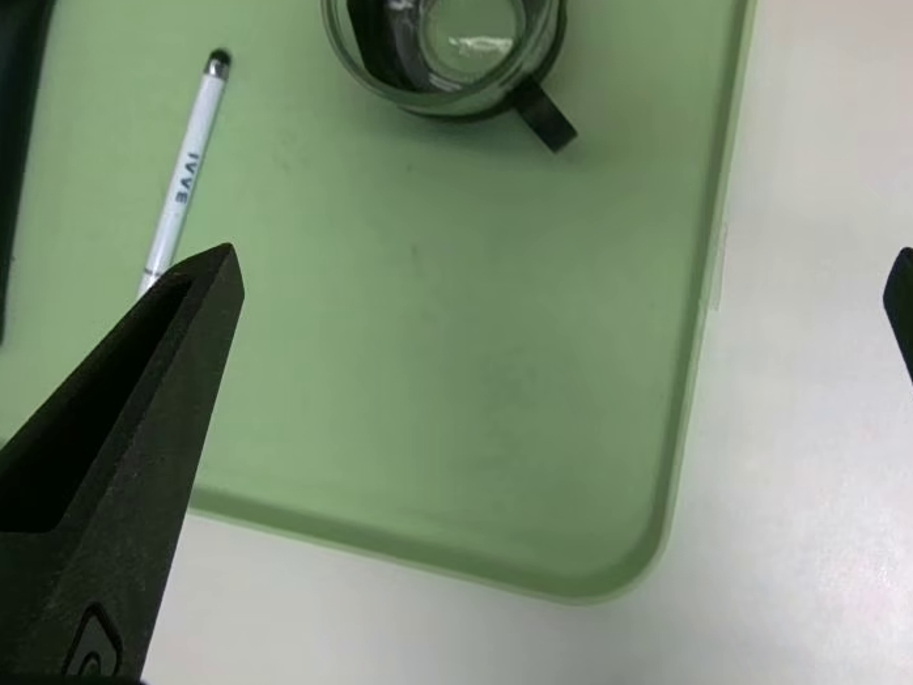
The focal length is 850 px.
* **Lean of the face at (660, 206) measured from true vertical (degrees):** 90
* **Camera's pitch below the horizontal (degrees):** 74
